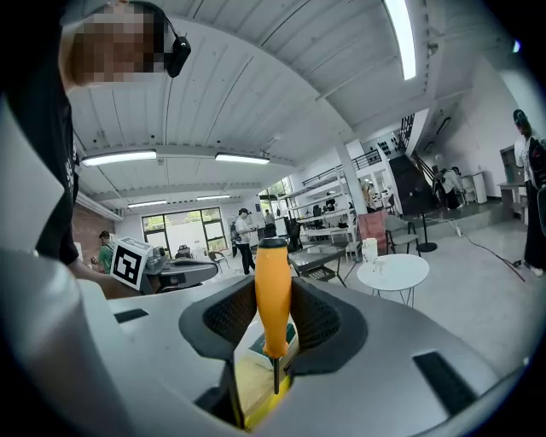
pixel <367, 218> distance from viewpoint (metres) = 2.50
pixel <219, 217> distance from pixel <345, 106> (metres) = 5.92
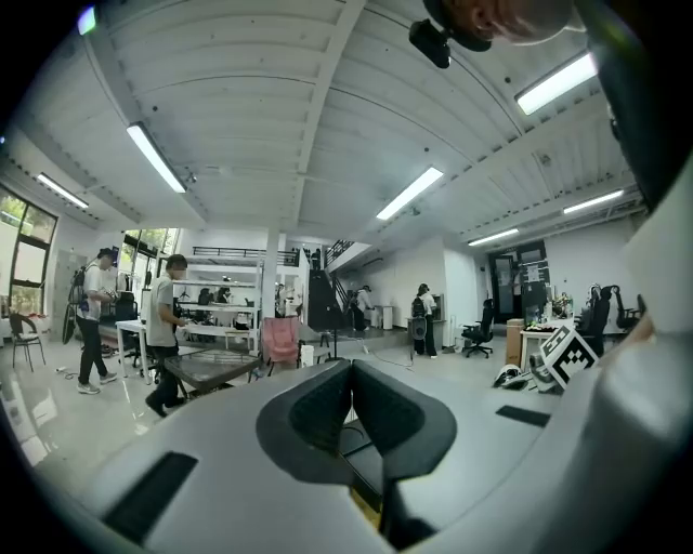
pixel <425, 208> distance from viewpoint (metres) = 2.80
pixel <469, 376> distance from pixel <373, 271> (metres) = 4.54
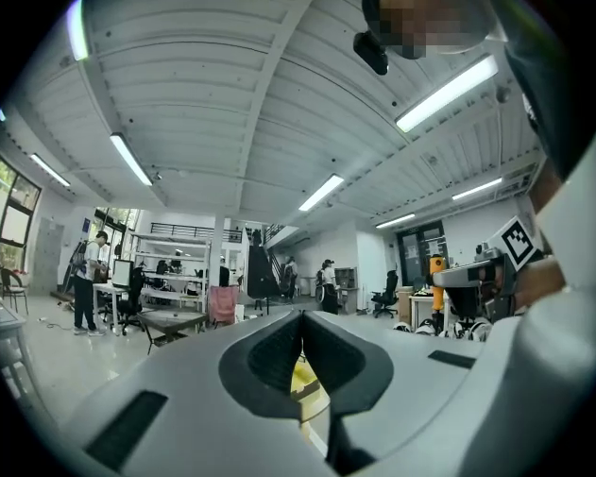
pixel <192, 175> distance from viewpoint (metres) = 2.32
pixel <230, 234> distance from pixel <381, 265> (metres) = 8.40
